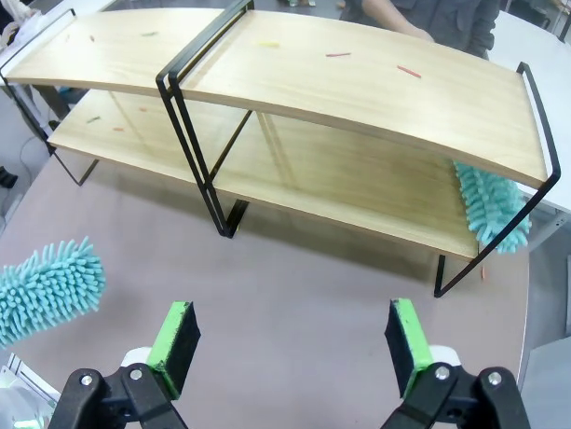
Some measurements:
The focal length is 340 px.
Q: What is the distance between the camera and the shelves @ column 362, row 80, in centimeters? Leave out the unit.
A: 33.1
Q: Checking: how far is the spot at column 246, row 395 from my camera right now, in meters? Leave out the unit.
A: 0.479
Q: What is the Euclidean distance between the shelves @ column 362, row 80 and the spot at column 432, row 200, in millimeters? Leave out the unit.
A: 223
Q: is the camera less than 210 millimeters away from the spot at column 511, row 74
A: No.
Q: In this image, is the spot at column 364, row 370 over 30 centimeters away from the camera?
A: Yes.
